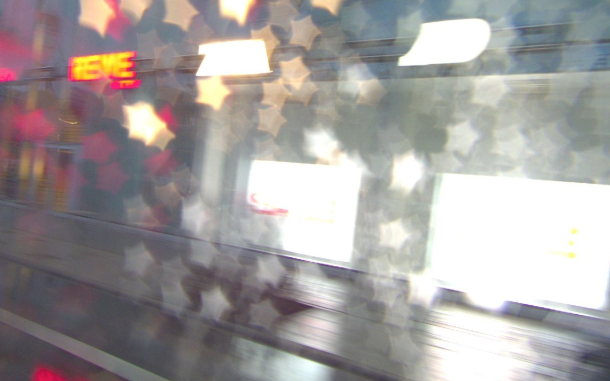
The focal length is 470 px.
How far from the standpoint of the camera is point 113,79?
14.0 metres

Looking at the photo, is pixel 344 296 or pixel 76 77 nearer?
pixel 344 296

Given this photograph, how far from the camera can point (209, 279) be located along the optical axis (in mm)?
6082

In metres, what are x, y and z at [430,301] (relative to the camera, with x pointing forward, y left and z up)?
(8.70, -2.29, -1.97)

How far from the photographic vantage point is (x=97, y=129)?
14.4 meters

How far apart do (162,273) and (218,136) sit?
205 inches

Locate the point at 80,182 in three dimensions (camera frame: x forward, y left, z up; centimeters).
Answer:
(1466, 726, 25)

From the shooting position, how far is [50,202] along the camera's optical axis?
603 inches

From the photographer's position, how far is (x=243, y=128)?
13.1 metres

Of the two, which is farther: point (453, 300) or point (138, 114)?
point (138, 114)

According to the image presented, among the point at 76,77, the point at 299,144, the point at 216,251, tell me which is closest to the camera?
the point at 299,144

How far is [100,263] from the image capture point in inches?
334

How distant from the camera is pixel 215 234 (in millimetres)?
13264

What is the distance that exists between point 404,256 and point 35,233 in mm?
9791

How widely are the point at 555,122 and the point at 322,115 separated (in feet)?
13.3

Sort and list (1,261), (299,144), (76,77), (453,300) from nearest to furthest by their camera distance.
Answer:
(1,261), (453,300), (299,144), (76,77)

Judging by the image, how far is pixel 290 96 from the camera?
6.88 metres

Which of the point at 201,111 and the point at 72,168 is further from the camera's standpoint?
the point at 72,168

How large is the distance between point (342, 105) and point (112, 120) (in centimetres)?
948

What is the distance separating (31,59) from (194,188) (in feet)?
30.2

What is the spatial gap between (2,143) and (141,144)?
7617 mm

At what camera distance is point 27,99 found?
54.1 ft

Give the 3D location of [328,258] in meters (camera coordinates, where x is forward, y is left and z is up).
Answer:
(10.13, -0.49, -1.41)
